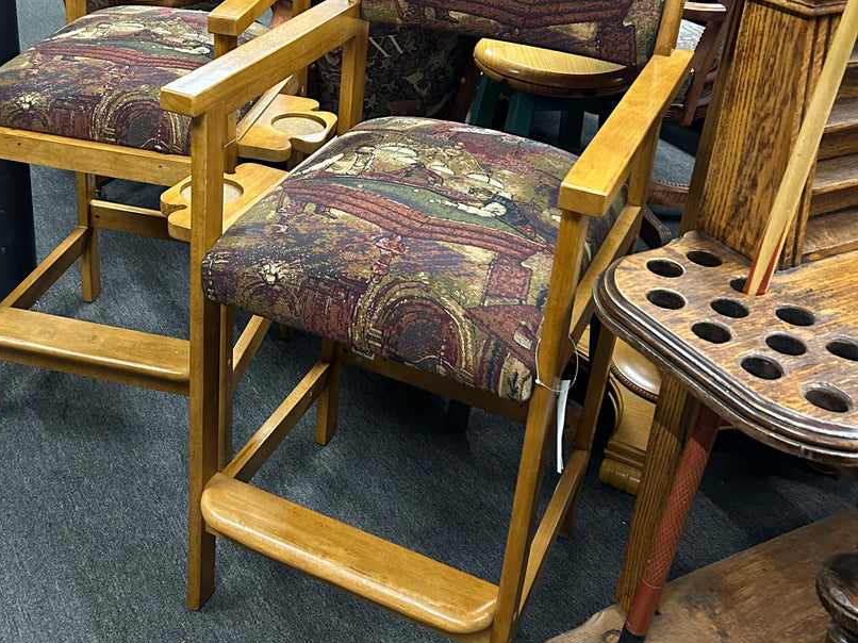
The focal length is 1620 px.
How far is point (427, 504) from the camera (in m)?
2.870
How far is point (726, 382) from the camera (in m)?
1.921
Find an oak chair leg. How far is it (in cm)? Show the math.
Position in the image: (205, 447)
Endpoints: (196, 608), (210, 301)
Apparent span = √((210 - 196)² + (608 - 301)²) = 307 px
Real span ≈ 48.2 cm
Depth = focal length · real span / apparent span = 1620 · 48.2 / 307 = 254.3 cm
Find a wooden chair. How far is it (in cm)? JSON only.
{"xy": [122, 46], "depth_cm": 299.9}
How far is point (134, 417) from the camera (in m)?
3.064
